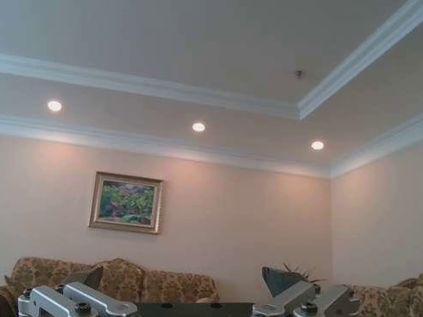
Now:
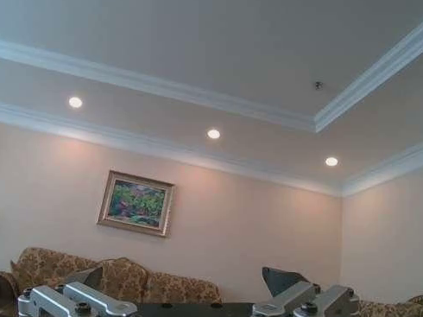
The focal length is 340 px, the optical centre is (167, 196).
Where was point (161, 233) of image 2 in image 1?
[154, 231]
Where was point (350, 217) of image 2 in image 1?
[339, 198]
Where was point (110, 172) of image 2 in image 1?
[98, 173]
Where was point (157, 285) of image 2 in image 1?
[154, 284]
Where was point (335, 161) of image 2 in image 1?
[321, 145]
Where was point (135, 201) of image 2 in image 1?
[124, 201]
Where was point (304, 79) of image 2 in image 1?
[285, 68]
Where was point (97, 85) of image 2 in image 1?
[76, 88]
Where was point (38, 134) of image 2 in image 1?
[20, 140]
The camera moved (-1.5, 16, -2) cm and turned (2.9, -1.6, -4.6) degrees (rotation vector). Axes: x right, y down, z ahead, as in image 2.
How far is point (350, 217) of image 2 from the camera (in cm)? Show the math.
Same point in image 1: (339, 198)
Lens distortion: small
Without the rotation = (339, 198) rotated by (-2.9, 1.6, 4.6) degrees = (350, 230)
Shift in y = 230 - 217 = 13 px
Pixels from centre = 230 - 196 = 34 px
Depth = (focal length * move down - pixels from centre * move ahead) / shift = (340 * 16 - 34 * (-2)) / 13 = (5440 - (-68)) / 13 = 5508 / 13 = 423.7 cm
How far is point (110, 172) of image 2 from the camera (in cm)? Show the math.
Same point in image 1: (98, 173)
Lens distortion: small
Without the rotation = (98, 173) rotated by (-2.9, 1.6, 4.6) degrees = (109, 185)
Shift in y = 185 - 172 = 13 px
Pixels from centre = 185 - 196 = -11 px
Depth = (focal length * move down - pixels from centre * move ahead) / shift = (340 * 16 - (-11) * (-2)) / 13 = (5440 - 22) / 13 = 5418 / 13 = 416.8 cm
